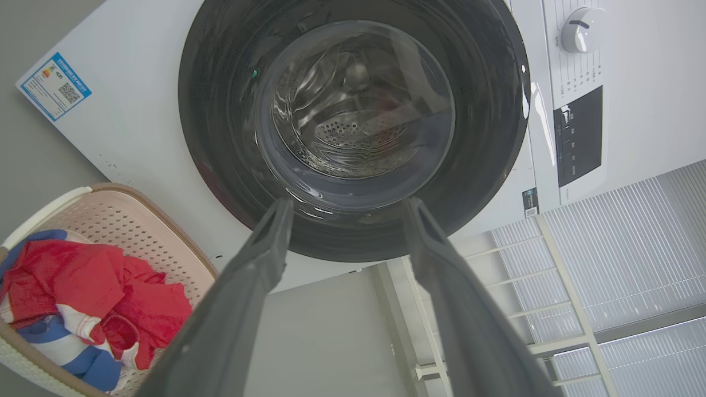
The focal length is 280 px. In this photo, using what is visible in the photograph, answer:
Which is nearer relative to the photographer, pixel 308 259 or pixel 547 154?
pixel 547 154

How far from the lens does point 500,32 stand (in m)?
0.328

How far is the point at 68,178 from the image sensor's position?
45.8 centimetres

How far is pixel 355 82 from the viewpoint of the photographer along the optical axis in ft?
1.428

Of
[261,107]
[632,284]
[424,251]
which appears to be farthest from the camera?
[632,284]

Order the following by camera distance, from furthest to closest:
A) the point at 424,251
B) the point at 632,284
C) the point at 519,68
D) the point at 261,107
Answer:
1. the point at 632,284
2. the point at 261,107
3. the point at 519,68
4. the point at 424,251

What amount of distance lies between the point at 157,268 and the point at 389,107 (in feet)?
1.640

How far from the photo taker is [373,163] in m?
0.524

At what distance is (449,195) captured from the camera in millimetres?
470

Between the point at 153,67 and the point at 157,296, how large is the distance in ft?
1.151

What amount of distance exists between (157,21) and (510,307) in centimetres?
210.6

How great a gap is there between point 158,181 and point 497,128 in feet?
1.872

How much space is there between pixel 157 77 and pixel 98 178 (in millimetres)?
257

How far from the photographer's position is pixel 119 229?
453mm

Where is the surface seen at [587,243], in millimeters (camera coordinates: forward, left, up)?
(1663, -1410, -272)

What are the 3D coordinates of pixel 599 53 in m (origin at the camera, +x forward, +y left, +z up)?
(0.390, -0.362, 0.214)

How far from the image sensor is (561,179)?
49.6 centimetres

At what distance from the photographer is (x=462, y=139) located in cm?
42.3

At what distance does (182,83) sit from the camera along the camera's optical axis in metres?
0.370

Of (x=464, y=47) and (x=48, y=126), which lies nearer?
(x=464, y=47)

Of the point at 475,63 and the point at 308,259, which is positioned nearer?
the point at 475,63

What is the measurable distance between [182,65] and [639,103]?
70.7 centimetres

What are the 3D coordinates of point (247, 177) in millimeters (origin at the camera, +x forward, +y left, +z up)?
(457, 174, 34)
